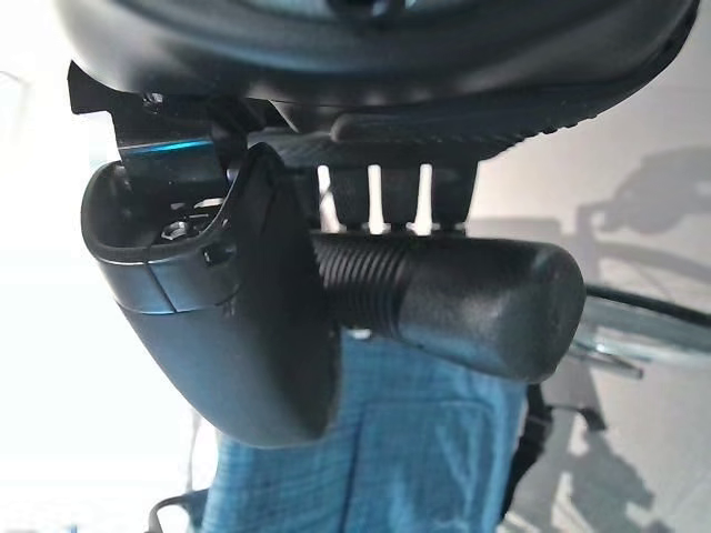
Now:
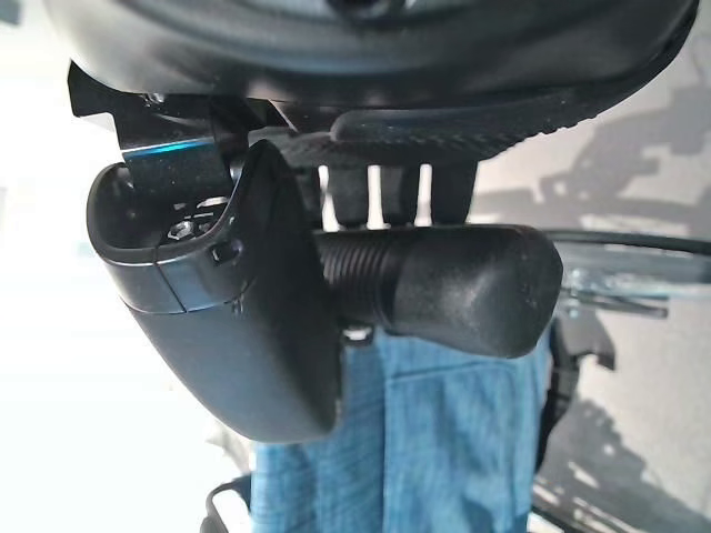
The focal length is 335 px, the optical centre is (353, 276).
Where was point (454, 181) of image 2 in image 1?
on the gripper
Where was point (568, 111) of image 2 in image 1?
on the gripper
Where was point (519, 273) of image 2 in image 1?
on the gripper
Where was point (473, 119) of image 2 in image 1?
on the gripper
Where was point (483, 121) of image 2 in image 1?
on the gripper
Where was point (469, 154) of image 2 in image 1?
on the gripper
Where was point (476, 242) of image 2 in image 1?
on the gripper
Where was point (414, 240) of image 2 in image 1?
on the gripper
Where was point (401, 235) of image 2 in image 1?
on the gripper
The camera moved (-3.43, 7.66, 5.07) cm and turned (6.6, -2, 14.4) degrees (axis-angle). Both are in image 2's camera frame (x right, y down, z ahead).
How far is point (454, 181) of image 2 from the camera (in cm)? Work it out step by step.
Match in image 1: it moves with the camera, so can't triangulate
Depth: about 11.2 cm
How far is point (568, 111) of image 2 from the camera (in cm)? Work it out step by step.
Match in image 1: it moves with the camera, so can't triangulate
Depth: about 6.3 cm
